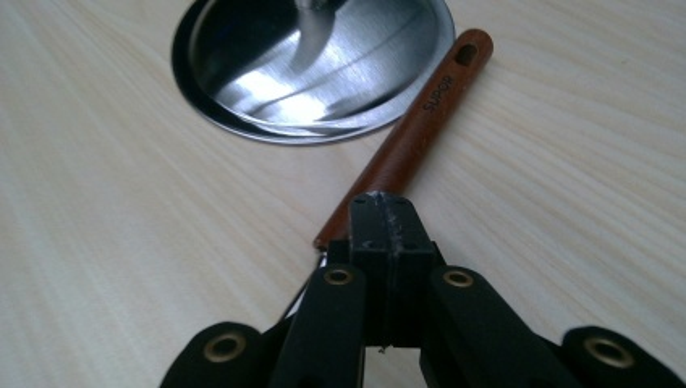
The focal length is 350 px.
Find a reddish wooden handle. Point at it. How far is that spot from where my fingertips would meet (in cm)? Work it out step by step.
Where the fingertips would meet: pixel (369, 220), depth ≈ 11.2 cm
Reddish wooden handle: pixel (421, 122), depth ≈ 14.0 cm
Ahead = object depth - fingertip depth = 14.0 - 11.2 = 2.8 cm
Right of the fingertips ≈ 2.3 cm
Down from the fingertips ≈ -3.7 cm
Straight-line distance = √(ahead² + right² + down²) = √(2.8² + 2.3² + (-3.7)²) = 5.2 cm
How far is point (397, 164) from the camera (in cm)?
12.0
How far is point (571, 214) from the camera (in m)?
0.13
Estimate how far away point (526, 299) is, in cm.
11.9
